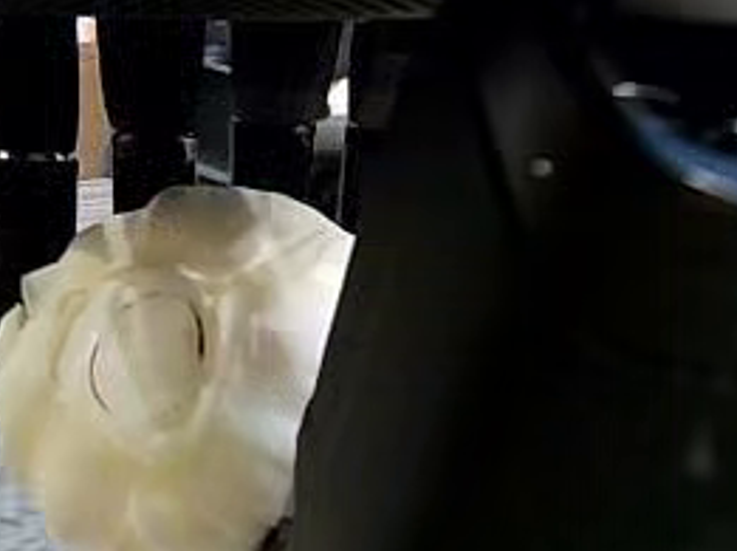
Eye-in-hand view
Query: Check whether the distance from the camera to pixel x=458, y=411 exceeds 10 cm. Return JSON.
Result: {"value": false}
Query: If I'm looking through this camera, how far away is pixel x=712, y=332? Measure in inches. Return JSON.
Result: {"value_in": 2.1}
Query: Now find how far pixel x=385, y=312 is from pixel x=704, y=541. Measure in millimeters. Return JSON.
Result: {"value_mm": 25}
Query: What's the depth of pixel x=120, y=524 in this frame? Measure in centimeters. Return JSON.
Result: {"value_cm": 8.9}
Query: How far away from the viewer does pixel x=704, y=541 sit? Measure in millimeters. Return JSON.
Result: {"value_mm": 60}
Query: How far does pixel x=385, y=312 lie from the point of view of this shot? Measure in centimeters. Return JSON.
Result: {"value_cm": 6.4}
